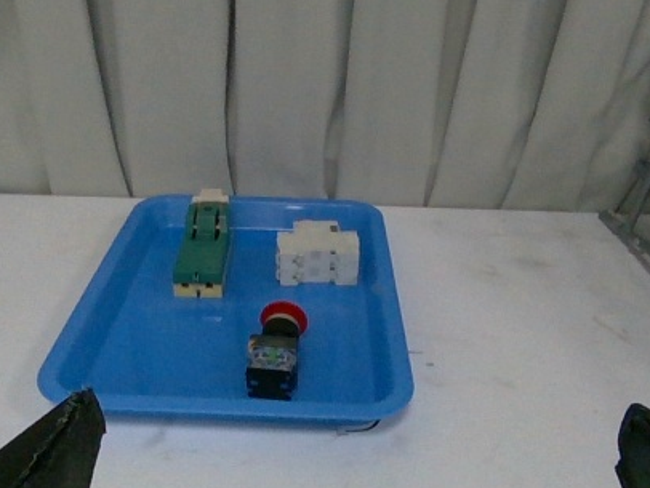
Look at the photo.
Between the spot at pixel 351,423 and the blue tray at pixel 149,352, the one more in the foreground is the spot at pixel 351,423.
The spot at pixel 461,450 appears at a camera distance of 17.1 in.
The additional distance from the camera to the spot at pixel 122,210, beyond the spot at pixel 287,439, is 11.1 in.
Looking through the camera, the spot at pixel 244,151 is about 27.8 in away.
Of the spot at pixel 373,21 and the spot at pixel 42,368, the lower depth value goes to the spot at pixel 42,368.
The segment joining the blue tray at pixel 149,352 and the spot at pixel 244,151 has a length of 11.0 in.
